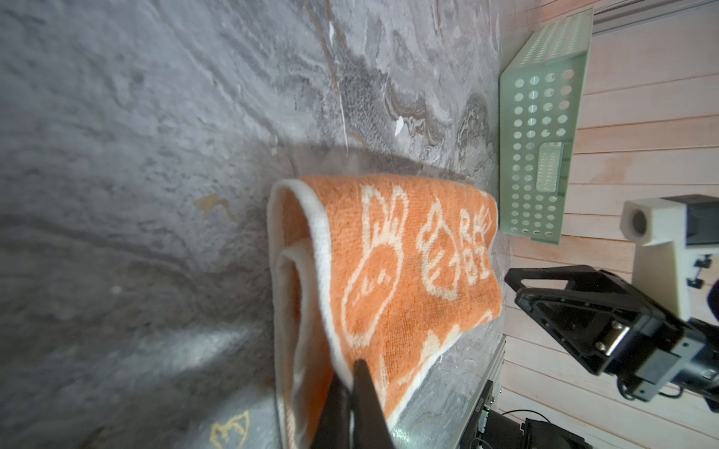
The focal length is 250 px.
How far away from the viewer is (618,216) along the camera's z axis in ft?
1.879

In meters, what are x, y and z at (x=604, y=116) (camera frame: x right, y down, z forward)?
(0.581, -0.245, 0.577)

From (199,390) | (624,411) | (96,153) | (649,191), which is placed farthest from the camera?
(624,411)

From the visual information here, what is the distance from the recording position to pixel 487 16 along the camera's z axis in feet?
0.833

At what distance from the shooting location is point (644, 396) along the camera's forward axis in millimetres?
198

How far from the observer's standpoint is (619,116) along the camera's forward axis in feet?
1.848

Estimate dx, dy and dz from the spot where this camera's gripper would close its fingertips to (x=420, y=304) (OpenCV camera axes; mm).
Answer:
(38, -14, 41)

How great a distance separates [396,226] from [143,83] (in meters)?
0.094

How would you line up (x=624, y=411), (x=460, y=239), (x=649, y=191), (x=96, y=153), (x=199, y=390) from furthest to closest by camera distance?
(x=624, y=411) → (x=649, y=191) → (x=460, y=239) → (x=199, y=390) → (x=96, y=153)

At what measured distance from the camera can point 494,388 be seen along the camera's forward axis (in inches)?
24.07

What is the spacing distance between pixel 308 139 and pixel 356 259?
0.157ft

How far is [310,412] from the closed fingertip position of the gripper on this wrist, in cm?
2.4

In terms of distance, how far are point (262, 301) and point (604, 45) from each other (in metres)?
0.874

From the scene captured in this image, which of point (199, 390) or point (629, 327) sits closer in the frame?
point (199, 390)

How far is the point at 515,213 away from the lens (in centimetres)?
39.5

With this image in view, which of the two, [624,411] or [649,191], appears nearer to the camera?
[649,191]

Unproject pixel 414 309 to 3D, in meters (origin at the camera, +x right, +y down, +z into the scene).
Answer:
(0.033, 0.039, 0.131)

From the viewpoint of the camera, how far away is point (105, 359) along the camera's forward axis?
6.0 cm

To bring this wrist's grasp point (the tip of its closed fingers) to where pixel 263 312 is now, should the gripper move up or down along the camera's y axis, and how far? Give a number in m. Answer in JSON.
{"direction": "up", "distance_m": 0.023}

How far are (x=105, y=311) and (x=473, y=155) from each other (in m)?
0.299

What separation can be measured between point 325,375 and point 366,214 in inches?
2.29

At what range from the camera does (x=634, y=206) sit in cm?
21.6

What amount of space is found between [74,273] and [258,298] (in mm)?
46

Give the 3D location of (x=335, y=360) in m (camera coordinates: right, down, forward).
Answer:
(-0.005, 0.041, 0.084)

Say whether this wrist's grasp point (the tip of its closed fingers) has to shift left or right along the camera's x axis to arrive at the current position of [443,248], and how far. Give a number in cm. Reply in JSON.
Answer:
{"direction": "right", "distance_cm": 5.7}

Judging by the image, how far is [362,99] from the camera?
0.397ft

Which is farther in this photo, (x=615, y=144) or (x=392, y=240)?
(x=615, y=144)
